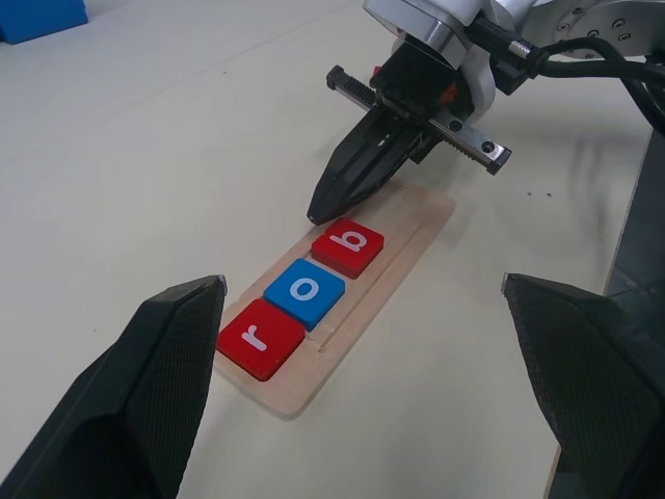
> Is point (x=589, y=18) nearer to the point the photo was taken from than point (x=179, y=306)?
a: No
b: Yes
a
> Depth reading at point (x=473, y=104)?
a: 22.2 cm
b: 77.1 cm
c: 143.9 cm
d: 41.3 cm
a
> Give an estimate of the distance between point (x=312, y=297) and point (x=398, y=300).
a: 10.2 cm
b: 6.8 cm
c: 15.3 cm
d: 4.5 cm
d
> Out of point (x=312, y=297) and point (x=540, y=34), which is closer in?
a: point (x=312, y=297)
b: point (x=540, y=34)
a
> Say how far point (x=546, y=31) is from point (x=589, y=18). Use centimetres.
2.3 cm
